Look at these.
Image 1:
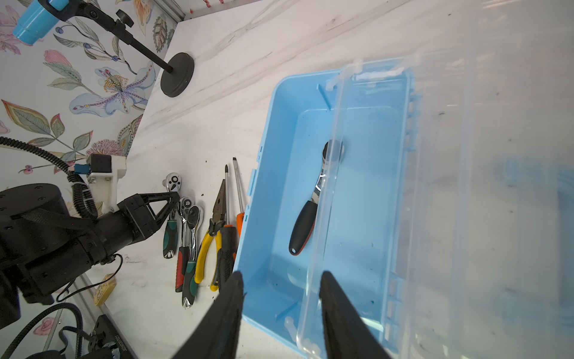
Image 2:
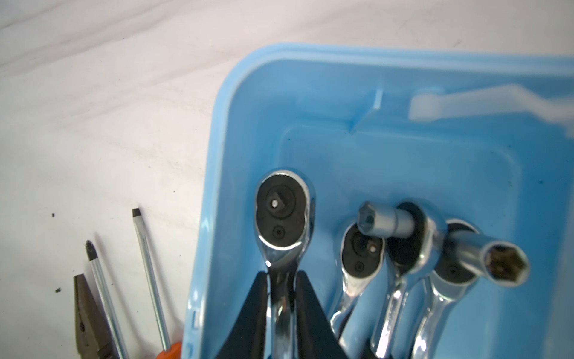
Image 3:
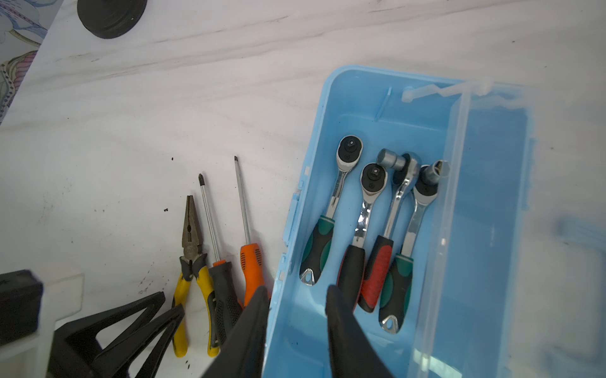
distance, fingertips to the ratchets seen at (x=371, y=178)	155 mm
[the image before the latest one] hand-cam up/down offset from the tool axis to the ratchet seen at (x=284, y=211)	up: 38 mm
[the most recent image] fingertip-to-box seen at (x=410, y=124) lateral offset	right: 129 mm
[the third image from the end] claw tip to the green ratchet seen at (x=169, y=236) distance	360 mm
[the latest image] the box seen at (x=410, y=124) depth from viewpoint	233 mm
